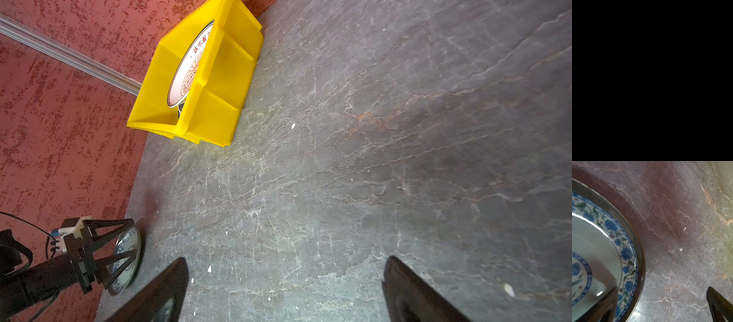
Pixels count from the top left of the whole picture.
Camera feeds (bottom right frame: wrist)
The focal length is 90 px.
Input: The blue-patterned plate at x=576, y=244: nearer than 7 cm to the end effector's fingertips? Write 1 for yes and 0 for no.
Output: 0
